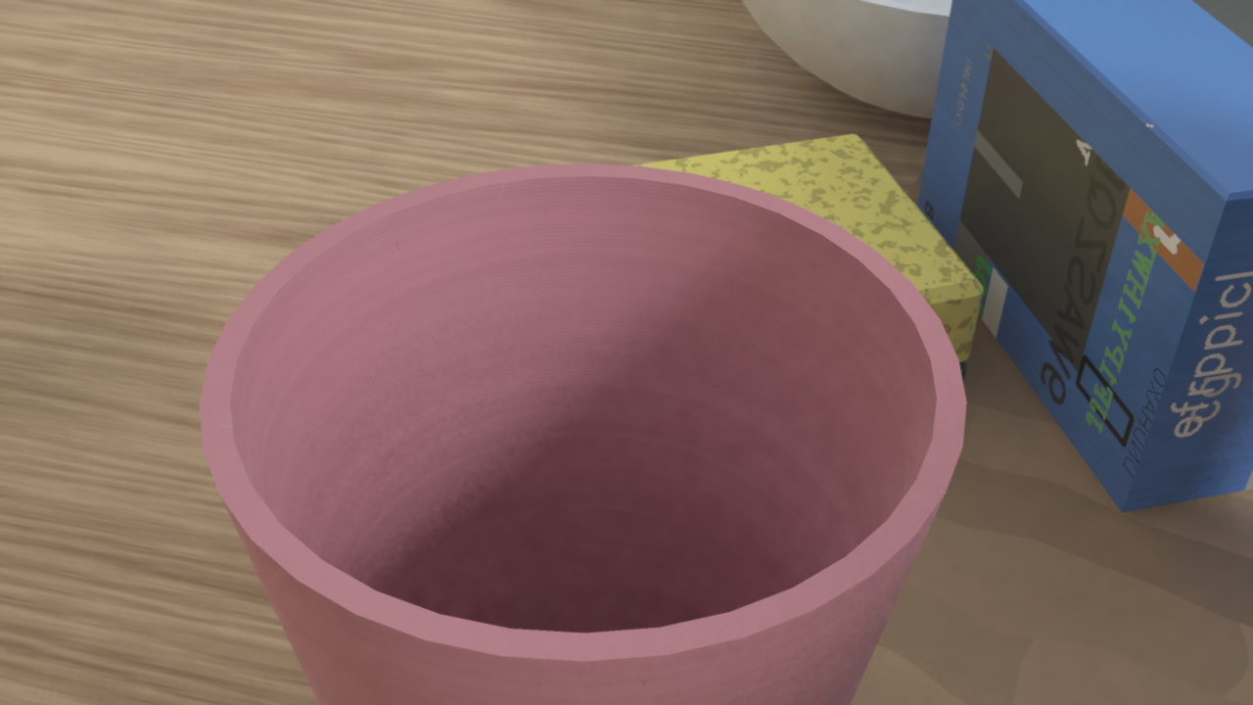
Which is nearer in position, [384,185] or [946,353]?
[946,353]

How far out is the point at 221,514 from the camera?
24.2 cm

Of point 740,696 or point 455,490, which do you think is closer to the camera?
point 740,696

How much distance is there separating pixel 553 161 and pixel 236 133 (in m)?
0.079

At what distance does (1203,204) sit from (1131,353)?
0.034m

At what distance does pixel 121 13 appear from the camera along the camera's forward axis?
39.3 centimetres

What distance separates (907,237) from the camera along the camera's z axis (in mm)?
264

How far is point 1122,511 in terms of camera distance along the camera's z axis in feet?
0.796

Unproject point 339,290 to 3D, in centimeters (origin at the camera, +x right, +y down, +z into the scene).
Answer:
(-3.4, -0.7, 16.6)

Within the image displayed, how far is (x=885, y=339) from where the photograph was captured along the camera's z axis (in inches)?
6.27

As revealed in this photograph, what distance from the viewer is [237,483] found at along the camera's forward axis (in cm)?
13.2

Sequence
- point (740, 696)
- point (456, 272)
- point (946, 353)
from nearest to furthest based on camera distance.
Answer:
point (740, 696)
point (946, 353)
point (456, 272)

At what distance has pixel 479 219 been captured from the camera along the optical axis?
0.175m

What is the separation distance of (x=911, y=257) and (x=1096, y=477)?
0.052 meters

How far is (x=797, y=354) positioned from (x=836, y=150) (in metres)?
0.123

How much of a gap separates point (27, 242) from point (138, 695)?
0.436 feet

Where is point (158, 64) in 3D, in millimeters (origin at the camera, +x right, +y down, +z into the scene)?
(-124, -76, 370)

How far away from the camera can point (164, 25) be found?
0.387m

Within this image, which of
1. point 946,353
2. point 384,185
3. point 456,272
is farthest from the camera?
point 384,185

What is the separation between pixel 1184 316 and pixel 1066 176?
3.9cm

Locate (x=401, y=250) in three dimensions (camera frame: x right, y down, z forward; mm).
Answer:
(-28, -13, 171)

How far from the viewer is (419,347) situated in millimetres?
179

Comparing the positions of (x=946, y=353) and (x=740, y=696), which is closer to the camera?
(x=740, y=696)
